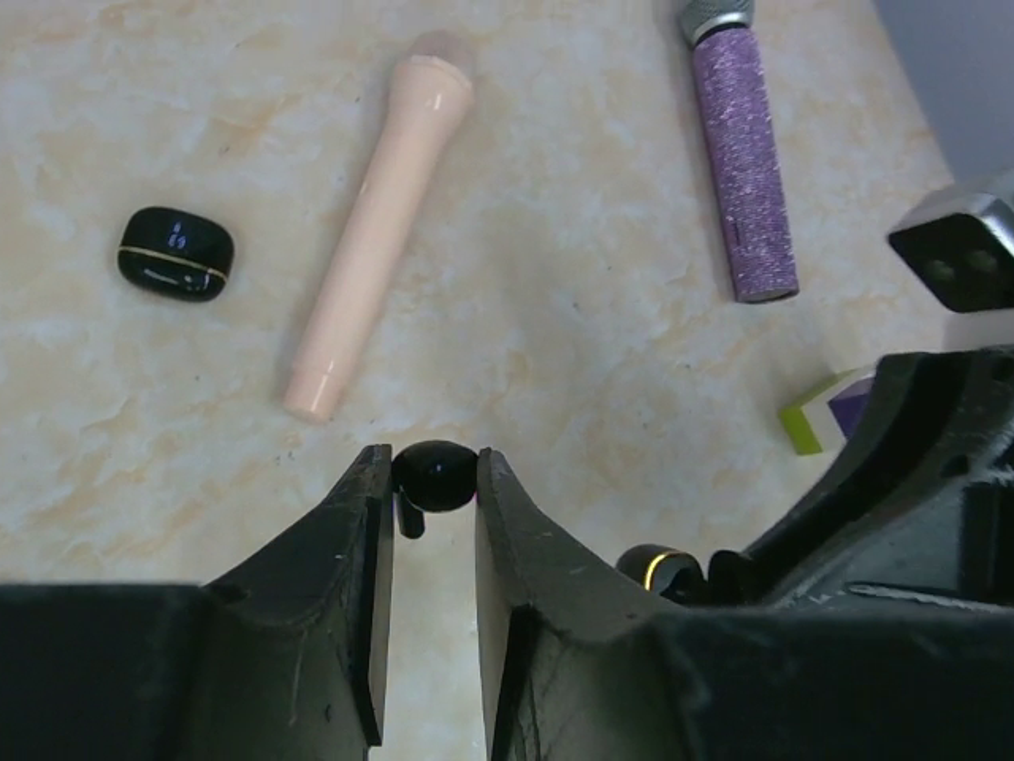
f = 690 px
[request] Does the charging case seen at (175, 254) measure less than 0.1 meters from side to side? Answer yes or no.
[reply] Yes
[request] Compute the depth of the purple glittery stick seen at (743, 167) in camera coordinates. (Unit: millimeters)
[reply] 446 millimeters
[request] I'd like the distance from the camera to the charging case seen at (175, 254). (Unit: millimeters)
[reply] 334 millimeters
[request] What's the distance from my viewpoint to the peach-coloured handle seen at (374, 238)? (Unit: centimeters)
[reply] 35.8 centimeters
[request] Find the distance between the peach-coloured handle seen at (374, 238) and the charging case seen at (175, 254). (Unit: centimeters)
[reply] 9.9 centimeters
